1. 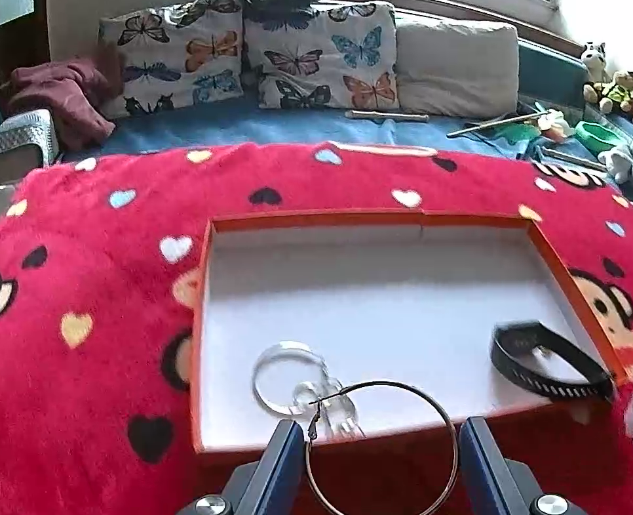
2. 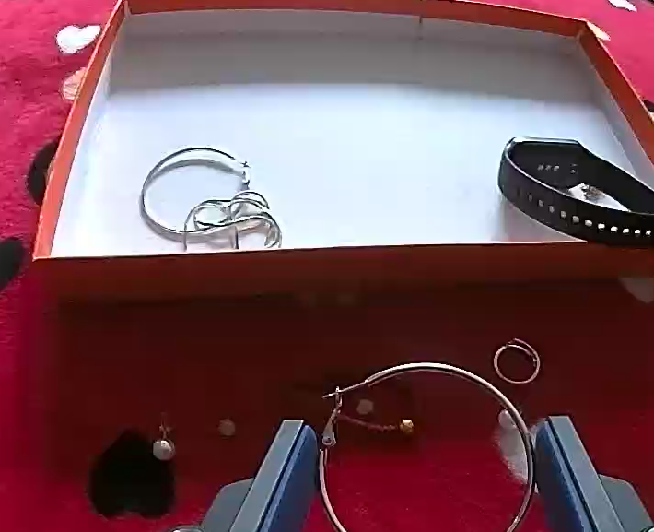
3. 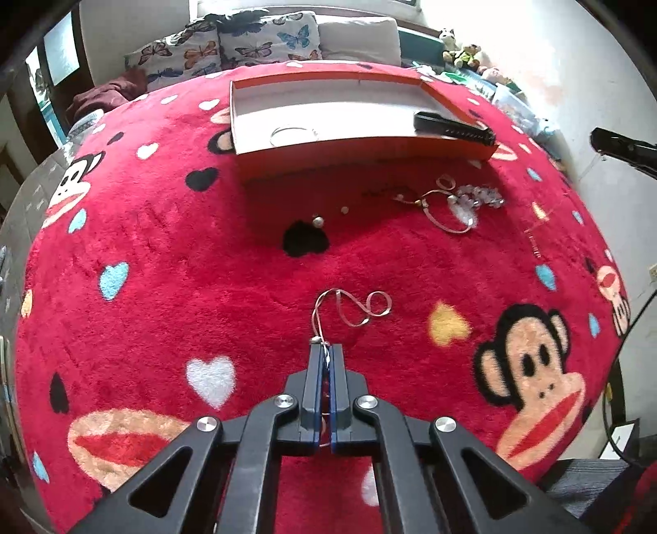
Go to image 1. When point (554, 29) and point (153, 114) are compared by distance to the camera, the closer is point (153, 114).
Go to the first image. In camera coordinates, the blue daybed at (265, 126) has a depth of 4 feet.
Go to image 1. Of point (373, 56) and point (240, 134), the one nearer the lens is point (240, 134).
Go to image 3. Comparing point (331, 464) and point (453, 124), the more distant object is point (453, 124).
